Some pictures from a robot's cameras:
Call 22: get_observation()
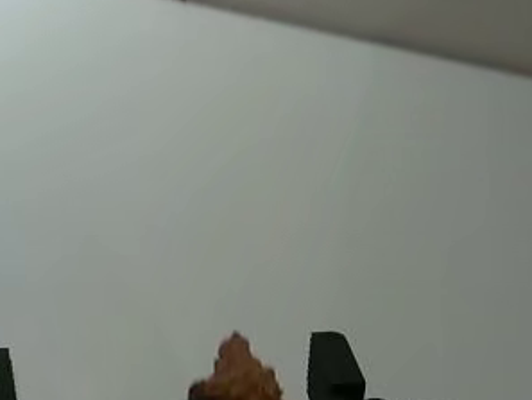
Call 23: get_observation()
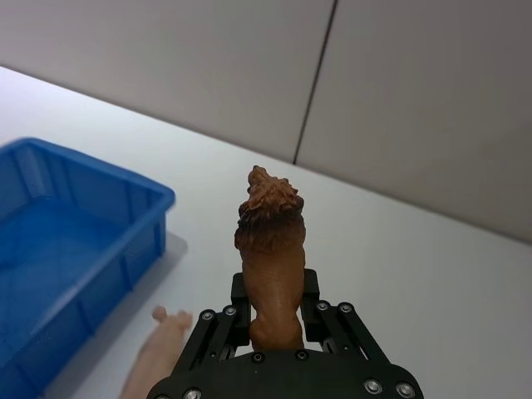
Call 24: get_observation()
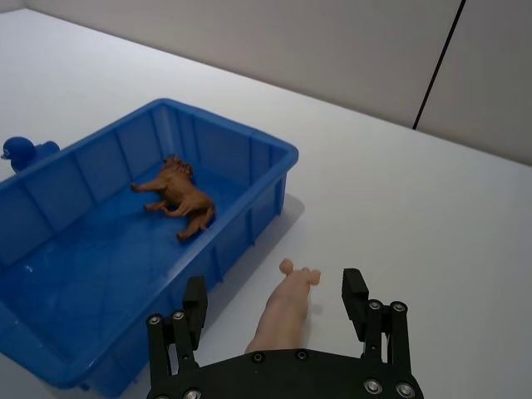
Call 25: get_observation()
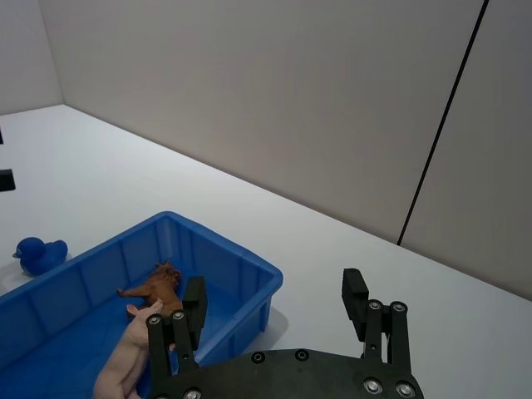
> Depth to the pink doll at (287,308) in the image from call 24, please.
Roughly 21.2 cm.
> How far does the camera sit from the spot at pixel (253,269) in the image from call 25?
Estimated at 34.0 cm.
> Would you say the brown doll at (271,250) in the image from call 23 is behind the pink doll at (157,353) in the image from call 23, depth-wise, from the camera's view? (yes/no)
No.
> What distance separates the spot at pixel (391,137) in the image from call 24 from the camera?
Estimated at 44.1 cm.
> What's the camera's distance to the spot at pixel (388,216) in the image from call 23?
44.3 cm from the camera.
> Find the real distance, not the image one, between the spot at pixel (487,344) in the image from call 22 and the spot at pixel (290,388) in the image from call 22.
Roughly 9.2 cm.
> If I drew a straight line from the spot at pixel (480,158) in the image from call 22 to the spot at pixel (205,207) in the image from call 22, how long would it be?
Straight line: 16.5 cm.
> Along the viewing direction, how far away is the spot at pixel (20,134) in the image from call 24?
Maybe 43.9 cm.
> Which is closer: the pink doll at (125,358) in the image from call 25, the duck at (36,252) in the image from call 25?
I'd say the pink doll.
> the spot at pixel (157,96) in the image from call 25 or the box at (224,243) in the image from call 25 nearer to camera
The box at (224,243) in the image from call 25 is in front.
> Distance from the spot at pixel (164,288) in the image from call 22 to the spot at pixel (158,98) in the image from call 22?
About 14.1 cm.
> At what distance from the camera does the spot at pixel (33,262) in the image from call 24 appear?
Roughly 28.6 cm from the viewpoint.
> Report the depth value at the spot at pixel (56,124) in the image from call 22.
Around 37.8 cm.
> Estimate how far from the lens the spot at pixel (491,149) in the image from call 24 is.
Roughly 42.4 cm.
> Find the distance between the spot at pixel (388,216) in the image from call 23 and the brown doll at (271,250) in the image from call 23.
33.6 cm
